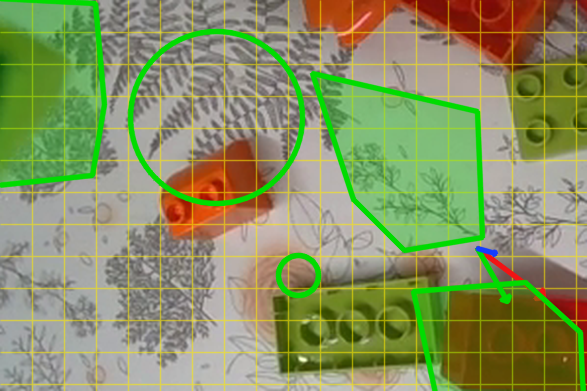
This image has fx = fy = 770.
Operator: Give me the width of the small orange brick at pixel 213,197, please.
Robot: 2.9 cm
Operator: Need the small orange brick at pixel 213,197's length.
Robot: 4.3 cm
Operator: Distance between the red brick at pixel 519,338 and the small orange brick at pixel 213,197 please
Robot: 12.4 cm
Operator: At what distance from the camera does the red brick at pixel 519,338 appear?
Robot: 25.2 cm
